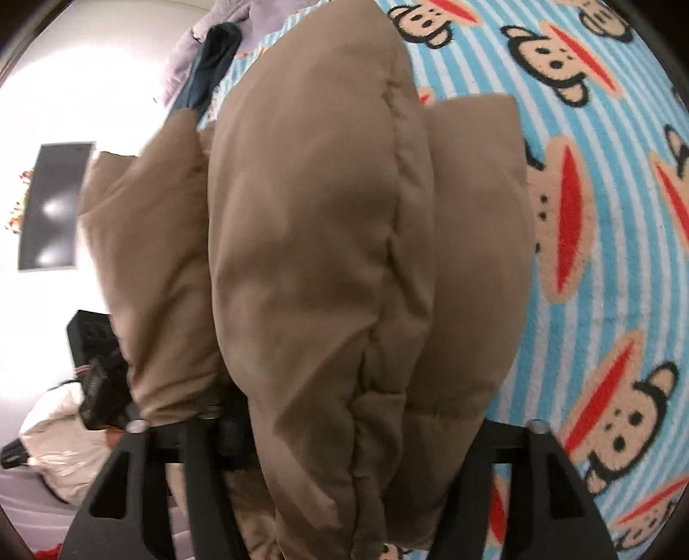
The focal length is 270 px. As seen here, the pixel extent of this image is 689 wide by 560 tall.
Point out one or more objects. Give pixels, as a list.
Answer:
- bright white wall [86,64]
- dark screen [54,206]

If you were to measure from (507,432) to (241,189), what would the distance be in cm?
11.1

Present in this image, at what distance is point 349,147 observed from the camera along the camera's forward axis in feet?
0.16

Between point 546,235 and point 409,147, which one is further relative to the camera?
point 546,235

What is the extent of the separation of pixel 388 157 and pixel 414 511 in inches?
3.94

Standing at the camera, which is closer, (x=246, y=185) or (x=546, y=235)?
(x=246, y=185)

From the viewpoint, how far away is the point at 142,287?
0.266ft

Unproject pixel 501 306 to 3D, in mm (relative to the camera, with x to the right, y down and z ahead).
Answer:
(41, 3, 58)

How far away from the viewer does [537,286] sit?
81 millimetres

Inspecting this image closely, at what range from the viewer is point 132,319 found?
8.1cm

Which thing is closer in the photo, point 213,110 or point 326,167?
point 326,167

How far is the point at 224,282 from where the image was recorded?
6.2 cm

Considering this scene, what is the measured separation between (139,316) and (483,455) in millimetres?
130

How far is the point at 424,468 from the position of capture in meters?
0.06

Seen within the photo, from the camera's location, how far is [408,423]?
6.4cm

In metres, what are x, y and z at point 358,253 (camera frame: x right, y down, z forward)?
(0.004, -0.008, 0.054)

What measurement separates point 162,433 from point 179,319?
0.04 m

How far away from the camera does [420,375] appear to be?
0.06 meters
